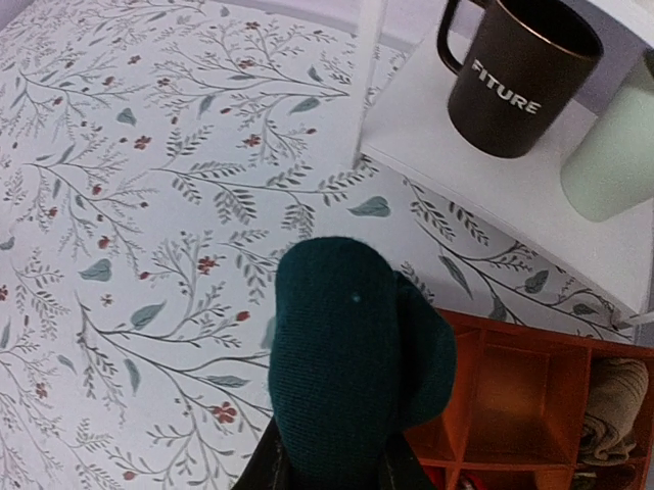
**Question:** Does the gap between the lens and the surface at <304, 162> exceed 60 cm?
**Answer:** no

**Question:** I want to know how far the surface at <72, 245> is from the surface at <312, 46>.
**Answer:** ~30.7 cm

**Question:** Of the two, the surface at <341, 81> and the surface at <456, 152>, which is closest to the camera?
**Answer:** the surface at <456, 152>

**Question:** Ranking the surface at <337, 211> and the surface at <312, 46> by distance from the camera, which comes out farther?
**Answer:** the surface at <312, 46>

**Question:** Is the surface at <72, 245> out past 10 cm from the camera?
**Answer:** yes

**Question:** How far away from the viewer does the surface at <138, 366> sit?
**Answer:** ~21.2 cm

